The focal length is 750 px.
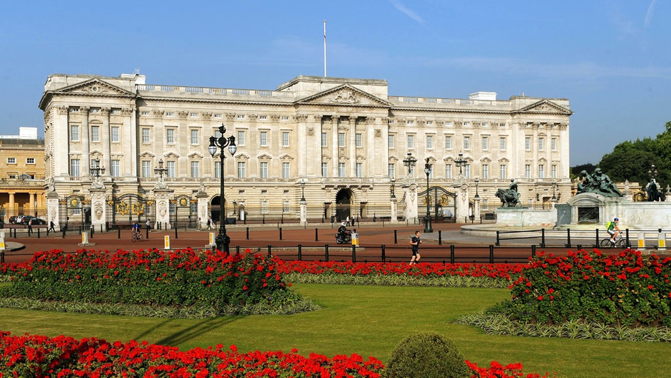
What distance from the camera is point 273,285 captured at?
1756 cm

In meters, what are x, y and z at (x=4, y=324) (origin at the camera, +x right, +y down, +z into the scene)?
(-7.16, 2.93, 16.17)

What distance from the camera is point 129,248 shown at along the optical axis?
40375mm

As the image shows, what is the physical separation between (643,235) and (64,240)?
35745 mm

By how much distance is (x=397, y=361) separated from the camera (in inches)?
343

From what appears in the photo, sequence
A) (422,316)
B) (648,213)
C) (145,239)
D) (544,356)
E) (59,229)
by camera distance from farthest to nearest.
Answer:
(59,229) → (145,239) → (648,213) → (422,316) → (544,356)

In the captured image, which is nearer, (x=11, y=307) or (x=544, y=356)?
(x=544, y=356)

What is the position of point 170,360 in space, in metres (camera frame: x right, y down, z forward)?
(-2.37, 2.46, 10.74)

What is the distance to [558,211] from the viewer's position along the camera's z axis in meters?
46.3

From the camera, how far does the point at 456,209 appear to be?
7725 centimetres

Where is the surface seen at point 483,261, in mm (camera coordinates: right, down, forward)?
(5415, 2627, 27250)

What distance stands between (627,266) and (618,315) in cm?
96

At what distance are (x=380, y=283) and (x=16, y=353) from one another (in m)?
13.6

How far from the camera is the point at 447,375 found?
8.46 m

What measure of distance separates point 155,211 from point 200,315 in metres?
50.4

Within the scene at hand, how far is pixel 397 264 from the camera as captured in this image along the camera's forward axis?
82.9 feet

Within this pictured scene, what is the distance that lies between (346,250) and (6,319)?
2109cm

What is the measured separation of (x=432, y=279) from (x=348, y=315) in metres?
6.94

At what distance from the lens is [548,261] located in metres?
14.9

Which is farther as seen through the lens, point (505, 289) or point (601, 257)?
point (505, 289)

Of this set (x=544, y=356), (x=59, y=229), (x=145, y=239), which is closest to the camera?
(x=544, y=356)

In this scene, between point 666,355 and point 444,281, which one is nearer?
point 666,355

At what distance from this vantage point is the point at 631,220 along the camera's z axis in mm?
41312
